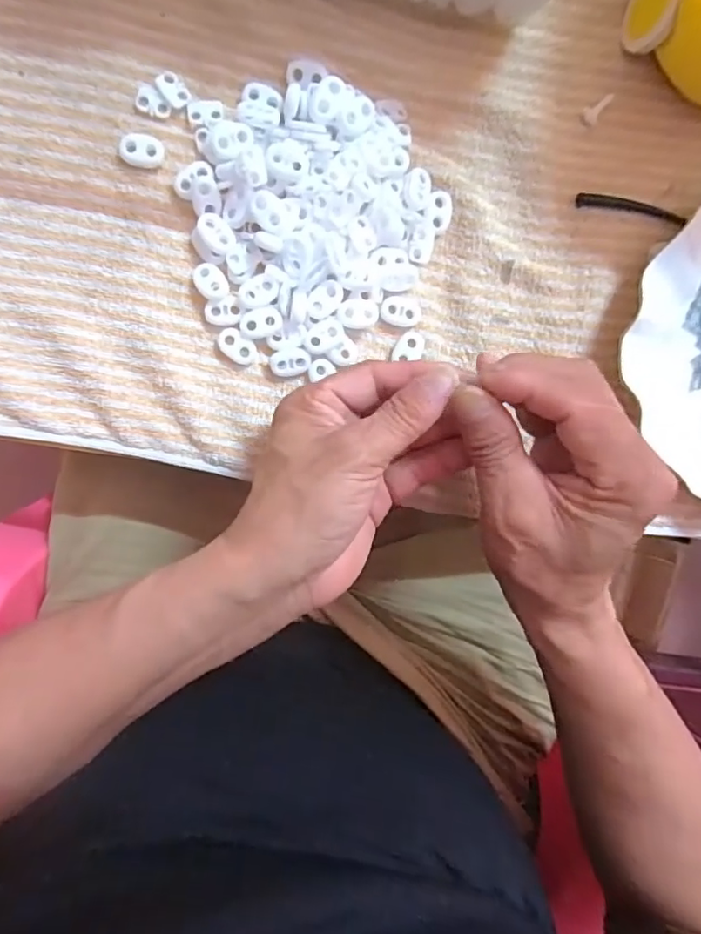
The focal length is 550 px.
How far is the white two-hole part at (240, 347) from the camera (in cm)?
29.9
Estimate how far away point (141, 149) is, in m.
0.281
